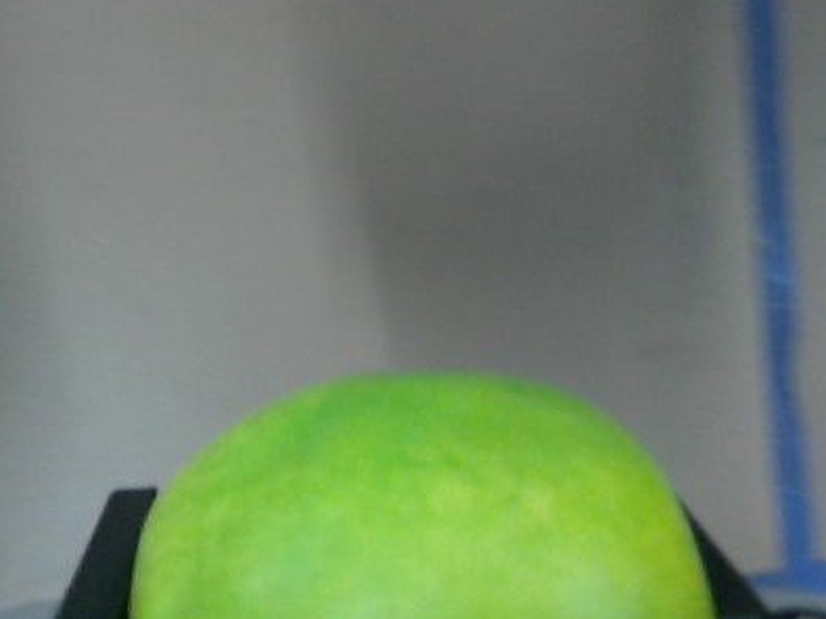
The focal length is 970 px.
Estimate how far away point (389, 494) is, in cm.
13.1
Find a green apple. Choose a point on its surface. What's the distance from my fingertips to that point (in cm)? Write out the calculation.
Where the fingertips would meet: pixel (385, 525), depth: about 16.0 cm
Green apple: pixel (385, 525), depth: about 12.9 cm
Ahead = object depth - fingertip depth = 12.9 - 16.0 = -3.1 cm
Right of the fingertips: about -0.2 cm
Down from the fingertips: about -1.1 cm
Straight-line distance = sqrt(ahead^2 + right^2 + down^2) = sqrt((-3.1)^2 + (-0.2)^2 + (-1.1)^2) = 3.3 cm
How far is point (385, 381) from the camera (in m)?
0.152
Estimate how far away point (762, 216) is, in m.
0.256
